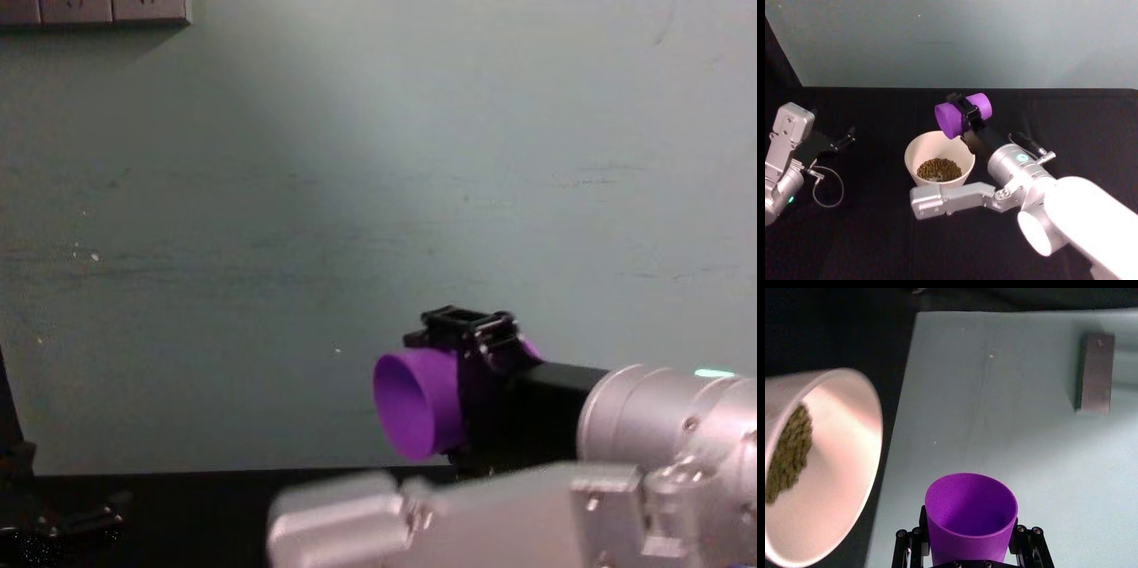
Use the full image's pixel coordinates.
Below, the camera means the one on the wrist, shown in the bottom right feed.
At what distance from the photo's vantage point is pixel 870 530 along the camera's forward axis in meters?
0.417

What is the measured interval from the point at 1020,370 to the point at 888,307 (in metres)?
0.519

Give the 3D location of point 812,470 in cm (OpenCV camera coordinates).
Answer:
(-13.1, 4.0, 21.5)

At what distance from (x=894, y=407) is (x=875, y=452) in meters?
0.232

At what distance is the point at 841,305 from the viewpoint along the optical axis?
0.844ft

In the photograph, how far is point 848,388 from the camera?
18.1 centimetres

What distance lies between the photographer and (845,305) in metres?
0.264

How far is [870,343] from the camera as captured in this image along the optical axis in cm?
33.0

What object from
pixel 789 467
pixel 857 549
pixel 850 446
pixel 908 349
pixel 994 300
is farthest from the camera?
pixel 994 300

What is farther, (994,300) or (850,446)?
(994,300)

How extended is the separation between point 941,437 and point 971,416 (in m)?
0.121

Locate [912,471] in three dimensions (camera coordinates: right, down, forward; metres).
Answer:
(-0.126, 0.141, 0.753)

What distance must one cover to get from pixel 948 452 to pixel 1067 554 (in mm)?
471

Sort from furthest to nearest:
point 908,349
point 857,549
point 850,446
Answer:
point 908,349 > point 857,549 > point 850,446

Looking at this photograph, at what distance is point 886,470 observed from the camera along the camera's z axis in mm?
760

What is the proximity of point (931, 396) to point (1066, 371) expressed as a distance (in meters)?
0.458

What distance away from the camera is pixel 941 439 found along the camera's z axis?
75.7cm

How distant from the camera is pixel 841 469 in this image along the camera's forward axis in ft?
0.727

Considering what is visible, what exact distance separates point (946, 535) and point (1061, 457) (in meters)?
0.700

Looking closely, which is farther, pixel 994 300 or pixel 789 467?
pixel 994 300

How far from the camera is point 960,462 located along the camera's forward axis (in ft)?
2.440

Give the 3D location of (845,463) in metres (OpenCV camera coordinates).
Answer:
(-0.104, 0.034, 0.224)

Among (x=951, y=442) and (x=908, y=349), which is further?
(x=951, y=442)
